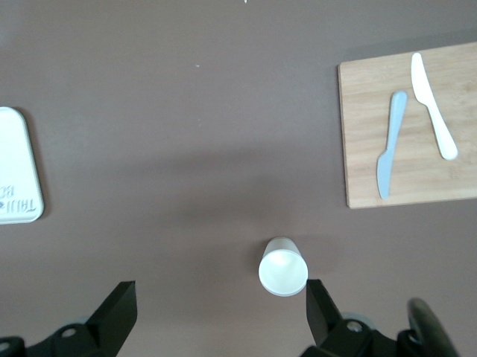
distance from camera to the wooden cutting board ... 46.8 centimetres.
